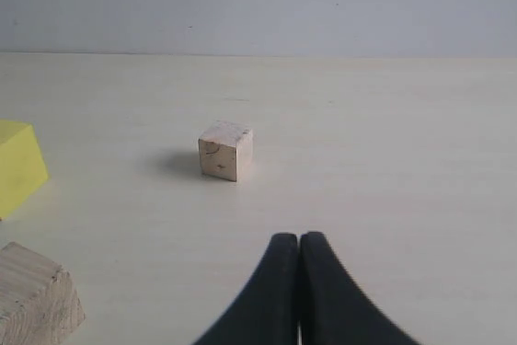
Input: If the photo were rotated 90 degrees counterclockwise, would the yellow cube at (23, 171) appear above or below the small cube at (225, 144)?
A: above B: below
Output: B
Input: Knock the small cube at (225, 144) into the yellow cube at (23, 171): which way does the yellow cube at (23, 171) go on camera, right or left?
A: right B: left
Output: B
